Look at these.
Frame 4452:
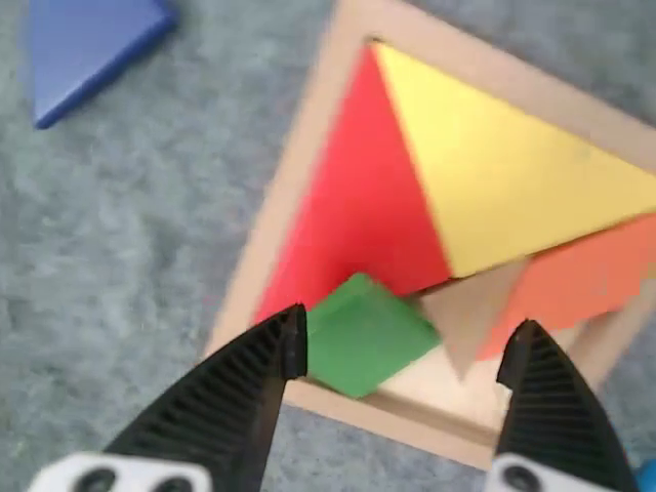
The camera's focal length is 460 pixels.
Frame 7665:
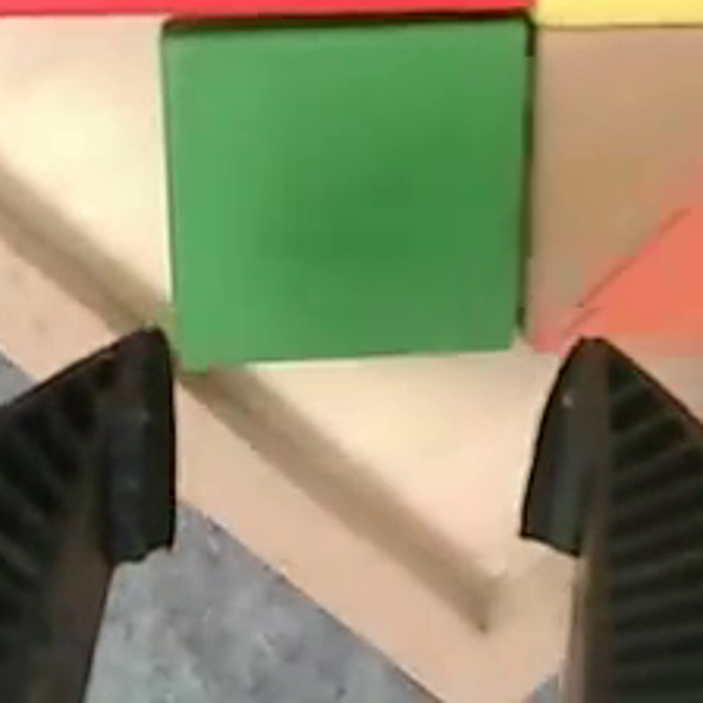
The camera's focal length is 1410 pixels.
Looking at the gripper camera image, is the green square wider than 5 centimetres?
no
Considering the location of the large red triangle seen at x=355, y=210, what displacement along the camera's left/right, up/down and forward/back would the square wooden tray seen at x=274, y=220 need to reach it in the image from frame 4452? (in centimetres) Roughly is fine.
2 centimetres to the right, 0 centimetres up and 0 centimetres back
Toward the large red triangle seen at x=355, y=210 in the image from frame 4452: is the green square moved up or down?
up
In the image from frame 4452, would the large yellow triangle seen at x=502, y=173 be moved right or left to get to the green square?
left
